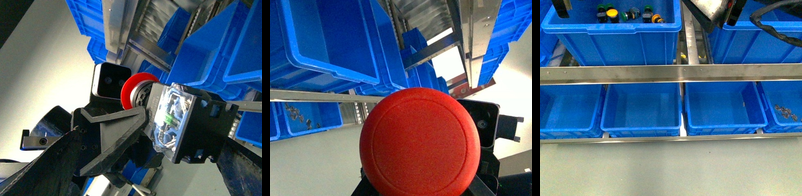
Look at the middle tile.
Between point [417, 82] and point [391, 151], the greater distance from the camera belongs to point [417, 82].
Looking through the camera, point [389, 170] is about 2.5 in away.
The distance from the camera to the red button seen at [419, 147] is 2.5 in.
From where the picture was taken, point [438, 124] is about 2.5 in away.
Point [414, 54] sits 41.2 in from the camera.
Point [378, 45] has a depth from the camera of 29.8 in.
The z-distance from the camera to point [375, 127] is 2.6 in.
